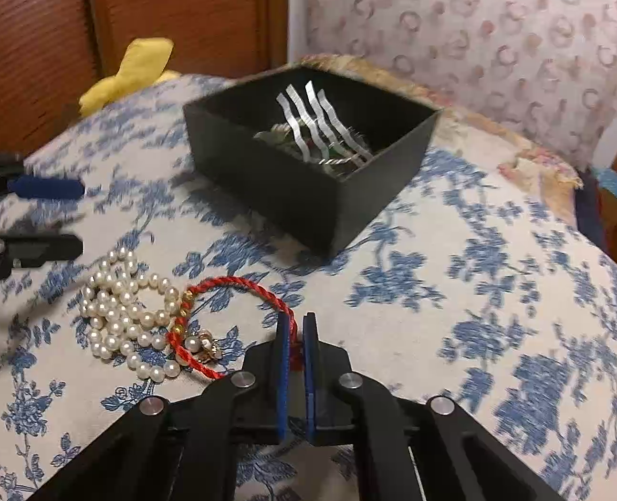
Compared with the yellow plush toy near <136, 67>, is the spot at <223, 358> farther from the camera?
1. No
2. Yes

1

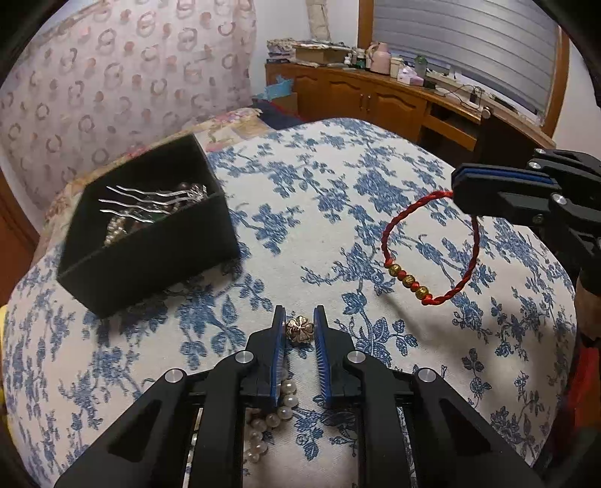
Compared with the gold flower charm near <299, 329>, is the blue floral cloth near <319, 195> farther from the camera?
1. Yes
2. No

1

